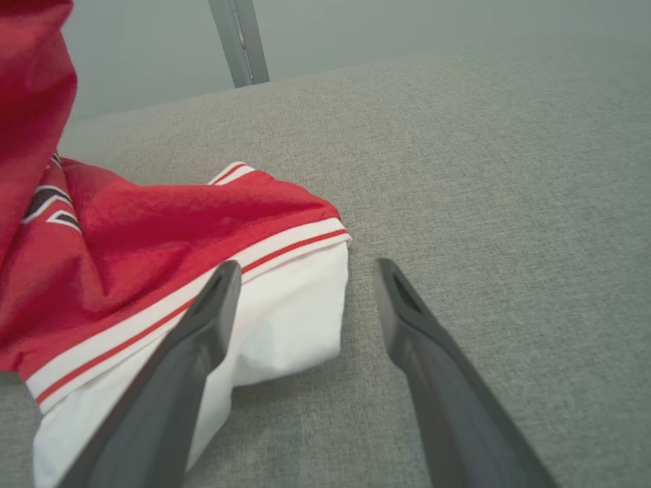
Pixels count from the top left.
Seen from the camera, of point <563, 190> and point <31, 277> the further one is point <563, 190>.
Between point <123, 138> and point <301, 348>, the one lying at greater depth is point <123, 138>.
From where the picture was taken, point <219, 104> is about 34.4 centimeters away.
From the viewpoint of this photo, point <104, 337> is 14.6 centimeters away.
